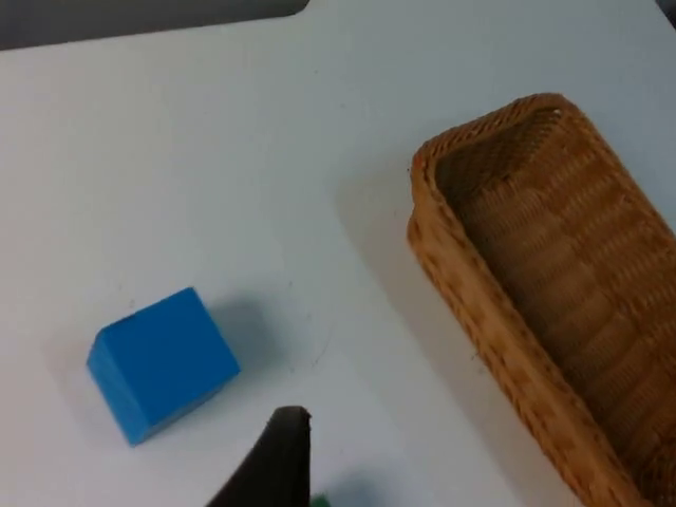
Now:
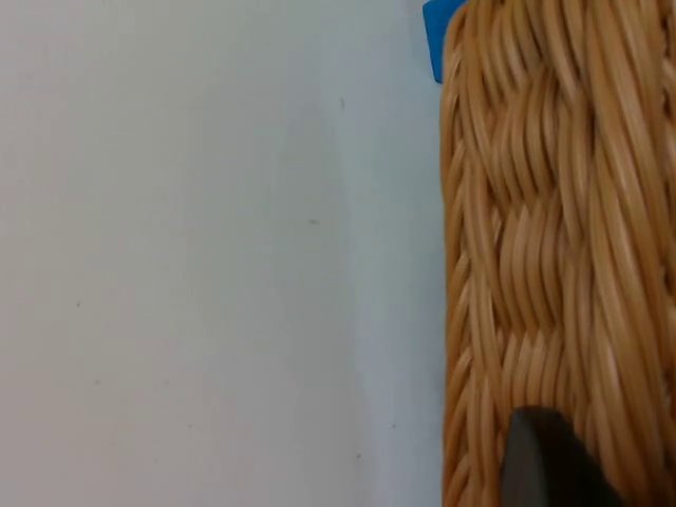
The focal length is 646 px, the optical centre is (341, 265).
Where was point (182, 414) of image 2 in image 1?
out of view
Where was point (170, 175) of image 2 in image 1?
out of view
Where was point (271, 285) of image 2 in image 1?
out of view
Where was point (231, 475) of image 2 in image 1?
out of view
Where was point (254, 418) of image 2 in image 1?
out of view
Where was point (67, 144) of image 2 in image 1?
out of view
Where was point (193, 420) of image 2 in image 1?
out of view
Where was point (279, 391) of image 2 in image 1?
out of view
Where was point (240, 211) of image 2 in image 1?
out of view
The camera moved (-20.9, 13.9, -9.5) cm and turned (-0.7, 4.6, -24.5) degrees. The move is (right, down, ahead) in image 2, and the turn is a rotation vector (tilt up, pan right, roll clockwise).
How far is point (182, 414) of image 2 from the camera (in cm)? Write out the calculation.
Match in image 1: out of view, so can't triangulate
Depth by eye ≈ 27.4 cm
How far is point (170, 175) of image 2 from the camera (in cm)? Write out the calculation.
Match in image 1: out of view, so can't triangulate
Depth by eye ≈ 29.3 cm
